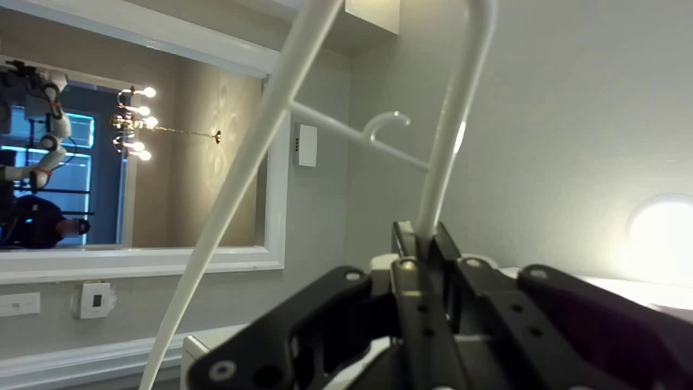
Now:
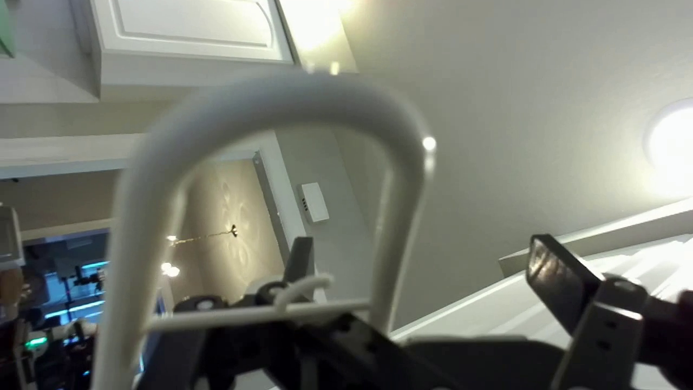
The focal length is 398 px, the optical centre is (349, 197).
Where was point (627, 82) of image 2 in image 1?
[642, 156]
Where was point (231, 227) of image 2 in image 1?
[216, 133]
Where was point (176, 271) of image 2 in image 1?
[148, 155]
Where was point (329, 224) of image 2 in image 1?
[313, 172]
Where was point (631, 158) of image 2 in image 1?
[612, 227]
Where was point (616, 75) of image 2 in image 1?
[635, 145]
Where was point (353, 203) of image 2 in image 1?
[342, 160]
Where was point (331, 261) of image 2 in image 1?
[304, 209]
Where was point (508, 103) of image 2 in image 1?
[525, 128]
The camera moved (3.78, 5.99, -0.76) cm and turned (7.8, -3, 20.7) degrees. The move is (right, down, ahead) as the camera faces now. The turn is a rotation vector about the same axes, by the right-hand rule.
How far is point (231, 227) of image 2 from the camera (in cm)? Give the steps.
In image 1: (216, 133)
Lens distortion: small
Corrected for the turn = (216, 133) rotated by (-7.8, 3, -20.7) degrees = (235, 233)
Disparity in y = 233 - 227 = 6 px, too small to triangulate
Depth ≈ 409.7 cm
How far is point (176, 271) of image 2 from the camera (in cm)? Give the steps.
In image 1: (148, 155)
Lens distortion: small
Corrected for the turn = (148, 155) rotated by (-7.8, 3, -20.7) degrees = (180, 277)
Disparity in y = 277 - 271 = 6 px, too small to triangulate
Depth ≈ 382.2 cm
